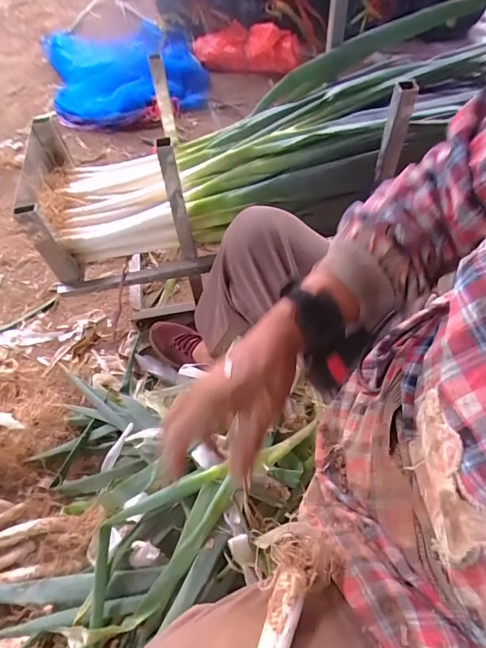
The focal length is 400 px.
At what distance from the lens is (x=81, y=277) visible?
2.463 ft

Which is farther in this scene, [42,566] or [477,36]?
[477,36]

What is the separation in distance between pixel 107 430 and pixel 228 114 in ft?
2.821

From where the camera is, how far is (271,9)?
2.941 feet

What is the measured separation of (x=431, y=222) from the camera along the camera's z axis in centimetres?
31.2

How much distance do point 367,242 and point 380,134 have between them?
354 millimetres

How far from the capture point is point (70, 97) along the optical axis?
126.2cm

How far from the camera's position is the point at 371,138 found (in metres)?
0.597

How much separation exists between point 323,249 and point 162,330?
0.446 meters

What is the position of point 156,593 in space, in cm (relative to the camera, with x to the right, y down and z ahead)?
(-11.7, 36.6, 54.0)

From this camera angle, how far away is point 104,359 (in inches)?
33.35

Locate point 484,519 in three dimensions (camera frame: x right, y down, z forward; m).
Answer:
(0.122, 0.099, 0.201)

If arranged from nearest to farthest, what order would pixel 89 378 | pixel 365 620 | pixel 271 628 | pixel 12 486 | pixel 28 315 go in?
pixel 271 628, pixel 365 620, pixel 12 486, pixel 89 378, pixel 28 315

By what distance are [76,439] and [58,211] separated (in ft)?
1.354

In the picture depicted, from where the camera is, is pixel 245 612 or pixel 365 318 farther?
pixel 365 318

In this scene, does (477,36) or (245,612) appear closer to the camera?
(245,612)

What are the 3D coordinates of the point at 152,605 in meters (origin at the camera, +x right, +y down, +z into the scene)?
(-0.123, 0.382, 0.540)

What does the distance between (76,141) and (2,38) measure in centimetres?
72.3

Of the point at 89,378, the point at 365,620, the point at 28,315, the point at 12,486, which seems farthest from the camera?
the point at 28,315

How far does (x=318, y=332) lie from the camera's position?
34.7cm

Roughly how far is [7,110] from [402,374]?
57.98 inches

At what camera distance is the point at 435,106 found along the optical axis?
1.942 feet

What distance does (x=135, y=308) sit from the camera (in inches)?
34.64
